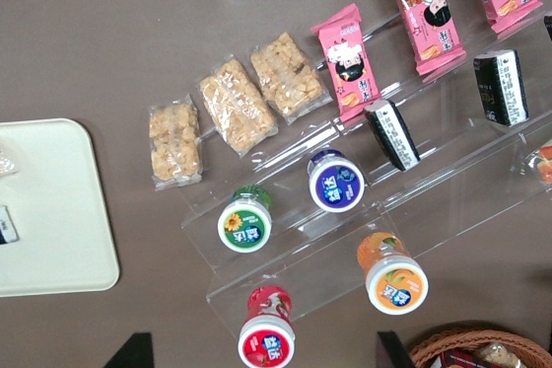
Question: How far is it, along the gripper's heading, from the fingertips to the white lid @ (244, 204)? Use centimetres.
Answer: 24 centimetres

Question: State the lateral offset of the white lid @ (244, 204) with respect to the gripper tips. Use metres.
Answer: left by 0.04 metres

